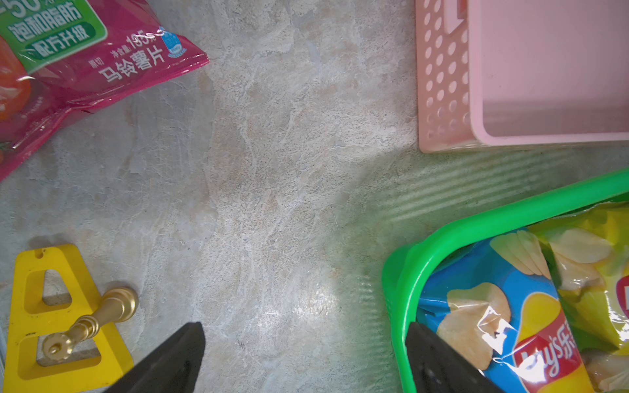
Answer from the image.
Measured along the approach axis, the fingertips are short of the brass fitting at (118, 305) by 7 centimetres.
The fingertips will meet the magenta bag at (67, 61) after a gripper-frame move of 16 centimetres to the left, 10 centimetres up and 11 centimetres forward.
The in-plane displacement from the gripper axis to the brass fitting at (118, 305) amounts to 17 centimetres to the left and 7 centimetres down.
